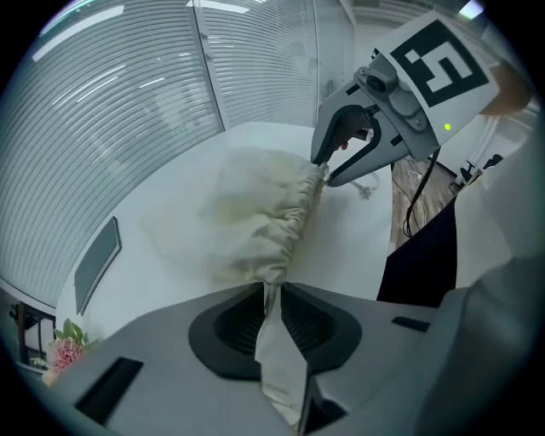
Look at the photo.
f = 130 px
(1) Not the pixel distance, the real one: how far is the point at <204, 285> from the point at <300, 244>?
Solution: About 12.0 cm.
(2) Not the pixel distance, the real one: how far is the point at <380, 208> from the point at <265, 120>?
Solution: About 76.1 cm.
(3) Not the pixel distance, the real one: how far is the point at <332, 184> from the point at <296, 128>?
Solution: About 40.1 cm.
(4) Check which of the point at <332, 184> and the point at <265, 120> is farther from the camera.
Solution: The point at <265, 120>.
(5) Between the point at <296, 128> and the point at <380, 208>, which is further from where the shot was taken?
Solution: The point at <296, 128>.
